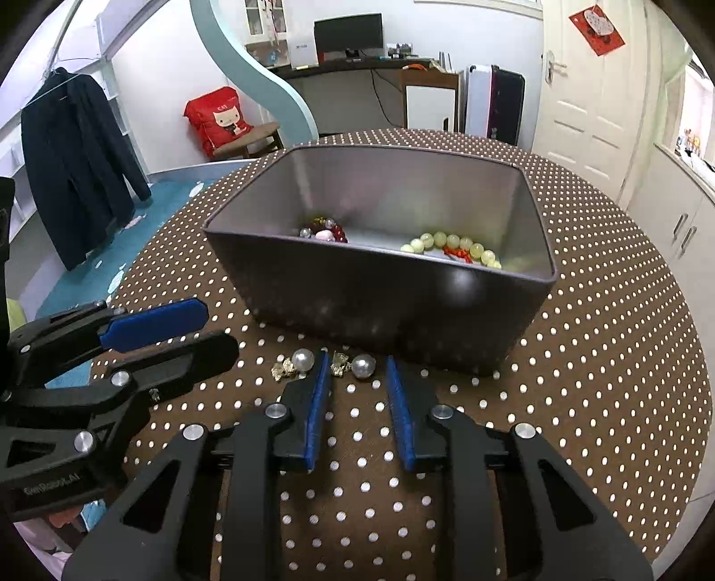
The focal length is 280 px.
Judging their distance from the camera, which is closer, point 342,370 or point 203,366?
point 203,366

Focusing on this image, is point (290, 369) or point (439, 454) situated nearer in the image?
point (439, 454)

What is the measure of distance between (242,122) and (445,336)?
194.8cm

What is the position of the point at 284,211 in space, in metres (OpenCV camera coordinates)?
(-0.047, -0.052, 0.168)

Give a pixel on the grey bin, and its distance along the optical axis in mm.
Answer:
(380, 304), 103 mm

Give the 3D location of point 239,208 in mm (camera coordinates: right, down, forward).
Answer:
(-61, -43, 130)

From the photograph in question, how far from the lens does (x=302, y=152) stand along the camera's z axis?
0.532ft

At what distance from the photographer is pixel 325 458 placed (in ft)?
0.34

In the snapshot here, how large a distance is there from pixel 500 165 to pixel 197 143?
190.1 cm

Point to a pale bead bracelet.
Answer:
[451, 248]

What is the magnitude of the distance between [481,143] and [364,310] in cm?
34.6

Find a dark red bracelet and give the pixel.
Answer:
[328, 233]

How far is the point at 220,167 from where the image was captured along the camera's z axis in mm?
893

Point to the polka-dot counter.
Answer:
[581, 358]

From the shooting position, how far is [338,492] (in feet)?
0.31

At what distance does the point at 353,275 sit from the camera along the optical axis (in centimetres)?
9.6

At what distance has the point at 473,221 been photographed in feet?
0.52

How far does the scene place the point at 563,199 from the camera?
0.727 feet

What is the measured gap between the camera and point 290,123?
0.66 m

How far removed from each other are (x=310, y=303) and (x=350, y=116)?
2.33 metres

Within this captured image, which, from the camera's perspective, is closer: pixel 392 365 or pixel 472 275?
pixel 472 275
